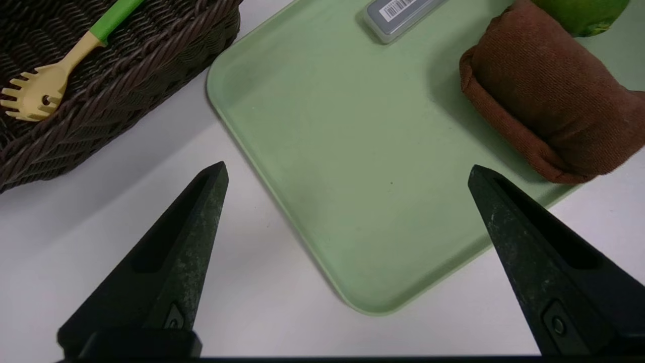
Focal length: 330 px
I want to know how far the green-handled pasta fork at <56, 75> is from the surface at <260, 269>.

It comes to 0.254 m.

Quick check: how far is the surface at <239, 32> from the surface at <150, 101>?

Around 0.104 m, point to point.

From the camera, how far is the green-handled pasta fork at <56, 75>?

The depth is 0.290 m.

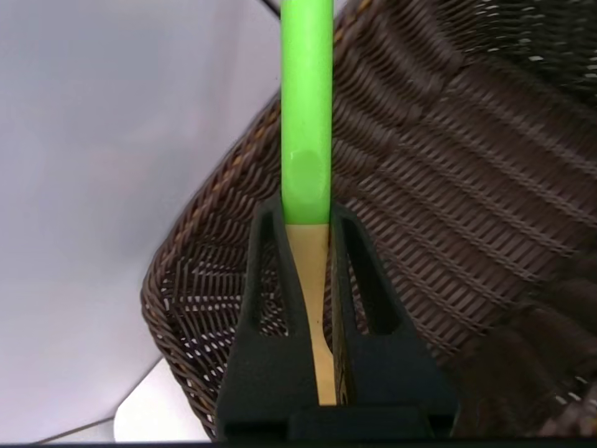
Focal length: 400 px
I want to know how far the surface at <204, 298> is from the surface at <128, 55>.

It comes to 0.163 m.

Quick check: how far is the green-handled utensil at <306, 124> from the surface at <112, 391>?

Around 0.371 m, point to point.

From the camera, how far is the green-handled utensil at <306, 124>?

The depth is 0.108 m.

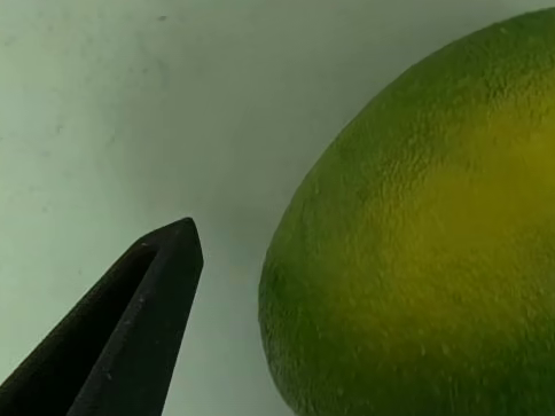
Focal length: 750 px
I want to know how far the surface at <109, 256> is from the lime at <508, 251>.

It comes to 0.105 m.

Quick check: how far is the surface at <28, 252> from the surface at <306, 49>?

Around 0.078 m, point to point.

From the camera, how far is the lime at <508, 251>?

The depth is 0.089 m.

